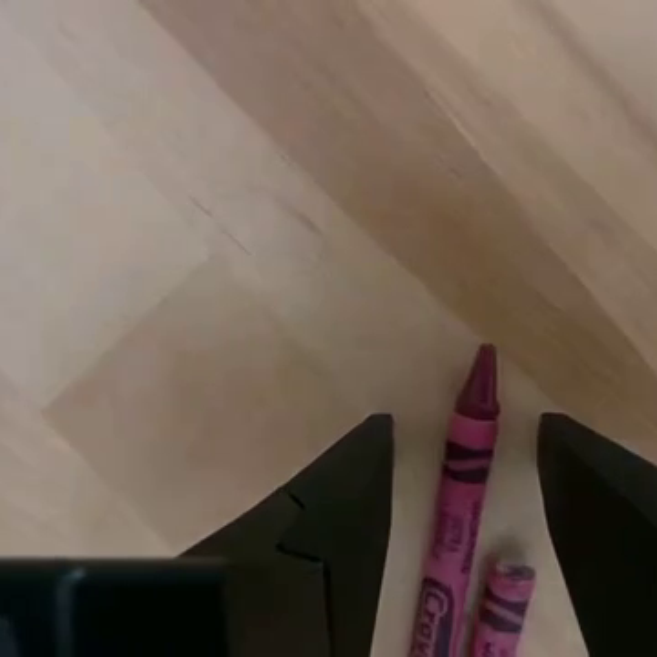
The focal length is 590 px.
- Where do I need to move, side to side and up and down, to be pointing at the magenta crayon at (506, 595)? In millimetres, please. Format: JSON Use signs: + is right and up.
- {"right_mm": 7, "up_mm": -29}
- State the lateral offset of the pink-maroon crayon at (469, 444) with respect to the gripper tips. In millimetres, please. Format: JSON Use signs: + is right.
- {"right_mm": -1}
